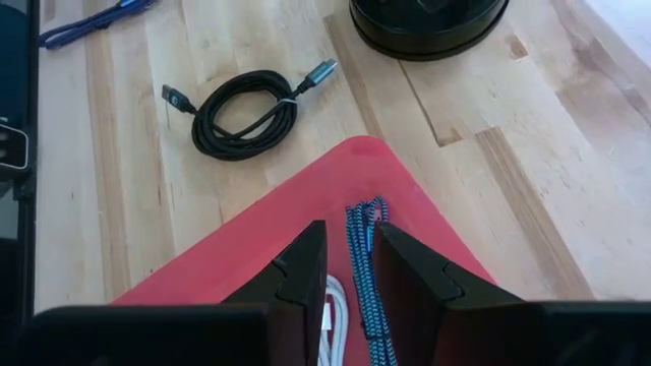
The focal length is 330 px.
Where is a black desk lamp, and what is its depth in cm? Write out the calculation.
Position in the image: (417, 29)
Opposite edges: (358, 30), (490, 30)
Span in pixels = 490 - 358 = 132 px
Physical span ≈ 10.2 cm
Depth = focal length * physical span / span in pixels = 330 * 10.2 / 132 = 25.5 cm
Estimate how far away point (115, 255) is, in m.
0.281
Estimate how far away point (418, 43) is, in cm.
25.1
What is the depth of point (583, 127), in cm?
22.1
